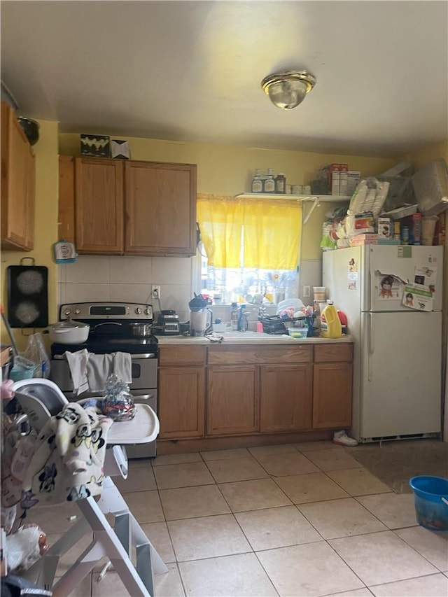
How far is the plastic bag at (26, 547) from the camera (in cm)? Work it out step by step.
Endpoints: (26, 525), (26, 569)
Actual span ≈ 18.6 cm
Span in the image = 569 − 525 = 44 px
Focal length ≈ 450 px
Depth = focal length × actual span ÷ span in the image = 450 × 18.6 ÷ 44 = 190.2 cm
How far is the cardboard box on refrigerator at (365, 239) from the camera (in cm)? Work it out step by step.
Endpoints: (349, 241), (378, 237)
Actual span ≈ 22.7 cm
Span in the image = √((378 − 349)² + (241 − 237)²) = 29 px
Depth = focal length × actual span ÷ span in the image = 450 × 22.7 ÷ 29 = 352.2 cm
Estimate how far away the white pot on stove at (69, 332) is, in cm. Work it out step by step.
Endpoints: (48, 332), (89, 332)
Actual span ≈ 27.8 cm
Span in the image = 89 − 48 = 41 px
Depth = focal length × actual span ÷ span in the image = 450 × 27.8 ÷ 41 = 305.1 cm
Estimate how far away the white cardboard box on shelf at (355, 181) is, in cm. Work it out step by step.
Endpoints: (351, 170), (350, 196)
Actual span ≈ 22.8 cm
Span in the image = √((351 − 350)² + (196 − 170)²) = 26 px
Depth = focal length × actual span ÷ span in the image = 450 × 22.8 ÷ 26 = 394.6 cm
